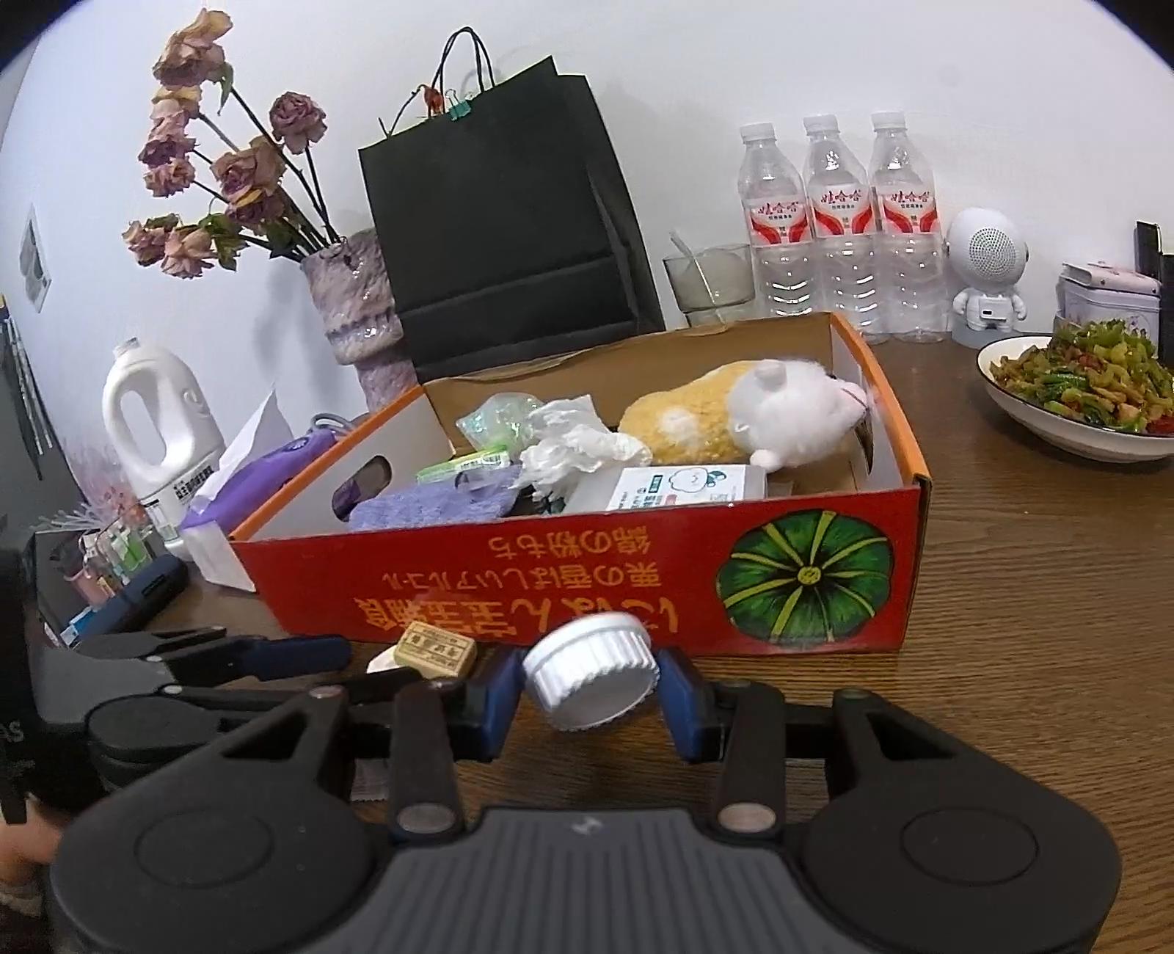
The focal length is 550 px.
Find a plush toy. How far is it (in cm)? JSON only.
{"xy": [776, 415], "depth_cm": 22.6}
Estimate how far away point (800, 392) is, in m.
0.222
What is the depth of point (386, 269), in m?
0.562
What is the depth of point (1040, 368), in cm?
25.1
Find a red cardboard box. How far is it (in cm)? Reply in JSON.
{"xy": [817, 568], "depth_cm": 16.6}
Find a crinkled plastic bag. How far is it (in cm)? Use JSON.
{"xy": [577, 445], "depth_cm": 24.8}
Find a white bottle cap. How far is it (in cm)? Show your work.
Location: (593, 671)
Edges: (534, 699), (650, 641)
Apparent span = sqrt((650 - 534)^2 + (699 - 641)^2) = 130 px
Real span: about 3.3 cm
Distance from the camera = focal length * real span / apparent span = 550 * 3.3 / 130 = 14.0 cm
